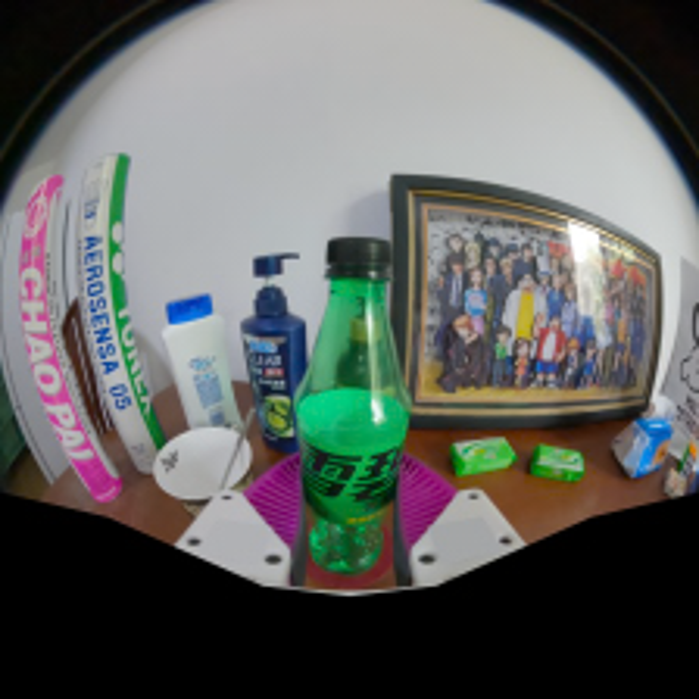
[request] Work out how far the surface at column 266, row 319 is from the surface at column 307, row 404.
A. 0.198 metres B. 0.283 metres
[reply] A
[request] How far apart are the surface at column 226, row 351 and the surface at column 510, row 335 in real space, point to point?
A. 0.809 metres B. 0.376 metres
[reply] B
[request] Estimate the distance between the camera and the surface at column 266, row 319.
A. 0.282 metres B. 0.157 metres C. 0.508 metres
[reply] A
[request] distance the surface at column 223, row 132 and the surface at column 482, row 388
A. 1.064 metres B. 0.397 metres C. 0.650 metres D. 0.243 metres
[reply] C
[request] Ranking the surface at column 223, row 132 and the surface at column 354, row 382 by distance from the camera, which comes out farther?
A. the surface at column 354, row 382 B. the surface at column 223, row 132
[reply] B
